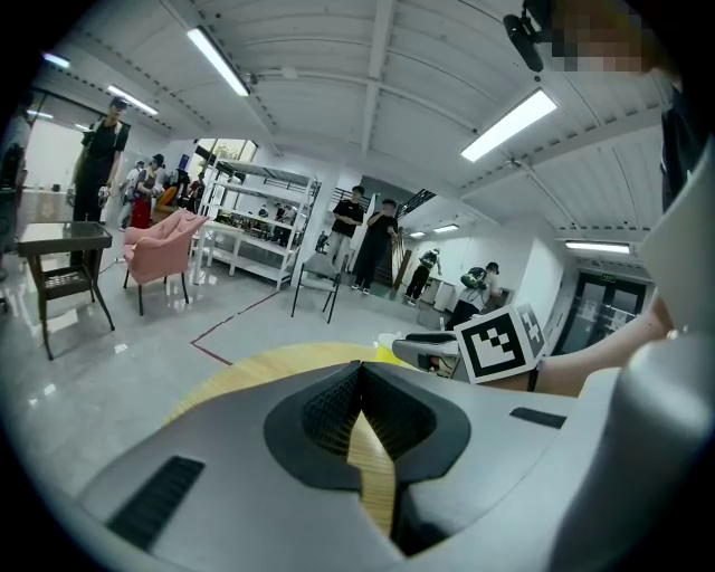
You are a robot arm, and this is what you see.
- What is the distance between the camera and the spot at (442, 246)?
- 5.42 m
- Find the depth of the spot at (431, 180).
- 2.90 m
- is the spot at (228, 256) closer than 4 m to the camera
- Yes
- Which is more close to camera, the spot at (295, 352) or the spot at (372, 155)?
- The spot at (295, 352)
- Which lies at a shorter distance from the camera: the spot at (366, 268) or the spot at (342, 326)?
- The spot at (342, 326)
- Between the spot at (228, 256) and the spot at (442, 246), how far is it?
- 6.00 m
